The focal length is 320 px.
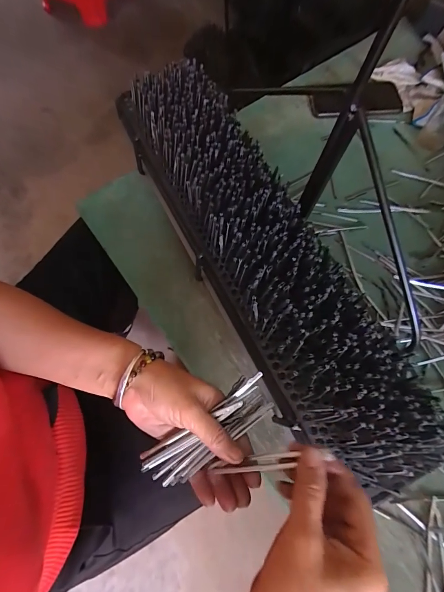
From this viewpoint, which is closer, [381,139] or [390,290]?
[390,290]

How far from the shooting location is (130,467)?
41.6cm

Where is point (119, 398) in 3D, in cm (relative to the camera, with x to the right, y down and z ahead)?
(-9.5, 9.1, 27.8)

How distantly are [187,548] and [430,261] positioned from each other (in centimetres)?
91.8

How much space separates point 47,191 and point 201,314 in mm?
1017

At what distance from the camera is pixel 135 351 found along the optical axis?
0.292 metres

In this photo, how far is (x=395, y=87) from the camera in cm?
63.0

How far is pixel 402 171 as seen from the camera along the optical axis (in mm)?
568

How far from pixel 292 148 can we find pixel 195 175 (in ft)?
0.846

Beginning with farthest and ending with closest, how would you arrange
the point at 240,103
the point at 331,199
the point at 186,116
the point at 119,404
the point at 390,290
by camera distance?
the point at 240,103
the point at 331,199
the point at 390,290
the point at 186,116
the point at 119,404

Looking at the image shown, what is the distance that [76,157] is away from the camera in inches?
48.11

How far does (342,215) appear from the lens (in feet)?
1.741

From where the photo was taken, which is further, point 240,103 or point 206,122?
point 240,103

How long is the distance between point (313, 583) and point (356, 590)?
0.027 m

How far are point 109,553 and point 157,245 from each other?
1.361 feet

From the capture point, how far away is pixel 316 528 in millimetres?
219

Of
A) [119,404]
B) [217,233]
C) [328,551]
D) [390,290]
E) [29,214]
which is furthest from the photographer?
[29,214]

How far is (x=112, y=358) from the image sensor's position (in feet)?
0.940

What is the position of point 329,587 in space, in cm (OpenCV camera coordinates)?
(6.2, 17.4, 20.2)

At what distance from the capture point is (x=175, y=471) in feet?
0.917

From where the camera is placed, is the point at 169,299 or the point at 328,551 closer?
the point at 328,551

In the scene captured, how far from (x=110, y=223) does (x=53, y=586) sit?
1.546 ft

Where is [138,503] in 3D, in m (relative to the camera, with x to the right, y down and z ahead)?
(-0.113, 0.267, 0.408)
